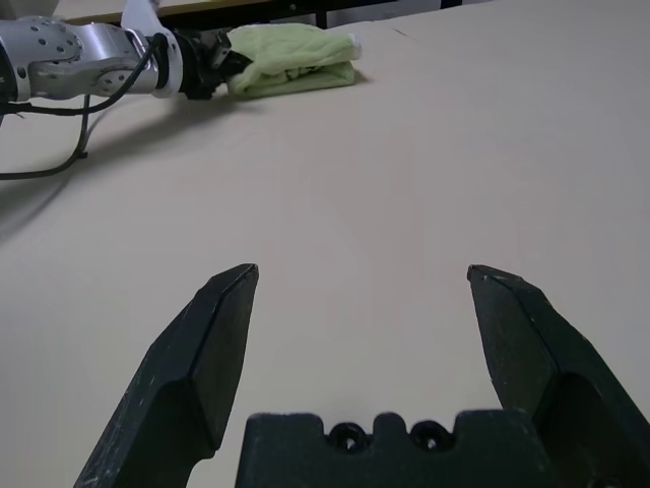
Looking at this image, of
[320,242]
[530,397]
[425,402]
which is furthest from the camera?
[320,242]

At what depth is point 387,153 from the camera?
1.207 ft

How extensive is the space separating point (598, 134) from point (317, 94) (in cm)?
30.2

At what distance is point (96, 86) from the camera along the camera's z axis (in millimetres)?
378

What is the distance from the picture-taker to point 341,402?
0.630 ft

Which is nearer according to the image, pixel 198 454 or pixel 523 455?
pixel 523 455

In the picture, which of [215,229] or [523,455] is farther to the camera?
[215,229]

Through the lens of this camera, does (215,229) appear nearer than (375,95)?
Yes

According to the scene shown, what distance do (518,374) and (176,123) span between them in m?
0.424

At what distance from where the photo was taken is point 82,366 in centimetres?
20.8

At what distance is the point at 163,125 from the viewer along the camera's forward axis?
425 millimetres

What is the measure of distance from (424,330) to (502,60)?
51.3 cm

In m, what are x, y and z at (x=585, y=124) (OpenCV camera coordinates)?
(0.279, -0.127, 0.415)

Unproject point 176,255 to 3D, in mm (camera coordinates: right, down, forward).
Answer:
(-96, 6, 271)

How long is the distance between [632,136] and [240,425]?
1.465 ft

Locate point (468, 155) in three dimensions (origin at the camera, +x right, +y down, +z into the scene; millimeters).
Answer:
(137, -84, 367)

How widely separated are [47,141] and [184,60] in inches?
6.40

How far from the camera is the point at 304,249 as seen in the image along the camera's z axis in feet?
0.888

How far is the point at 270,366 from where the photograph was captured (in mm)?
207

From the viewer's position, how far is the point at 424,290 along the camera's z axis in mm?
244

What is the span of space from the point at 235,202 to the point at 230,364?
22.8 centimetres

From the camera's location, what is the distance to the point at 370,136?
0.394 meters

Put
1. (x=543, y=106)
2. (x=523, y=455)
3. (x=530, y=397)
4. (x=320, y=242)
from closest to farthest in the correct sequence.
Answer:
(x=523, y=455)
(x=530, y=397)
(x=320, y=242)
(x=543, y=106)
